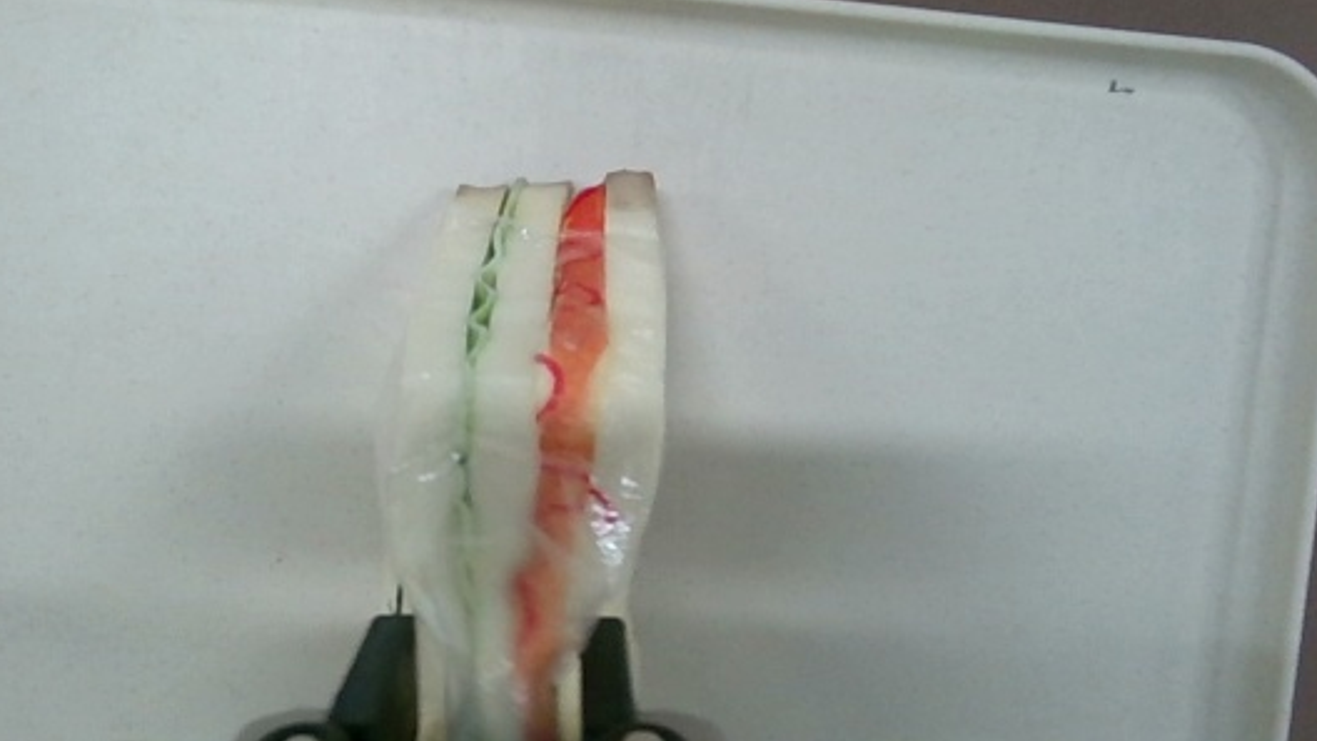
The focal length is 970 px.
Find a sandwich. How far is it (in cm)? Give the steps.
Location: (530, 420)
Edge pixels: (387, 557), (634, 557)
Span in pixels = 634 - 387 = 247 px
Physical span ≈ 3.9 cm
Depth = focal length × physical span / span in pixels = 970 × 3.9 / 247 = 15.3 cm
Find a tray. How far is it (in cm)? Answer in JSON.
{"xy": [68, 298], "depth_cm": 21.7}
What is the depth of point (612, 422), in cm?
15.1
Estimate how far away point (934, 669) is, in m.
0.237
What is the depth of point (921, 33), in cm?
22.6
